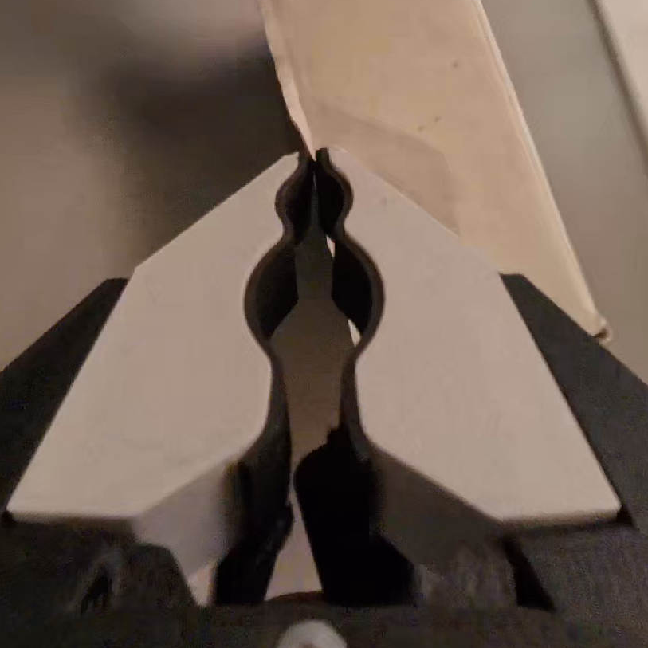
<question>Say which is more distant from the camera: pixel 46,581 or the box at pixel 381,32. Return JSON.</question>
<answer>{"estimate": "box at pixel 381,32"}</answer>
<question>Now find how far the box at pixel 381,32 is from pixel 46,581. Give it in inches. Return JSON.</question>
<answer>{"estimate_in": 5.1}</answer>
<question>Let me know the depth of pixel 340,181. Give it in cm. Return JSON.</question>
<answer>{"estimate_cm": 11.6}</answer>
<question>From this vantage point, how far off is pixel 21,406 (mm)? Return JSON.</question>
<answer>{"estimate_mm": 77}</answer>
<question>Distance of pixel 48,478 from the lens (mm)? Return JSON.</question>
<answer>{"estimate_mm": 70}</answer>
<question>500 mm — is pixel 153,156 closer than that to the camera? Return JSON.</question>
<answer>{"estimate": true}</answer>
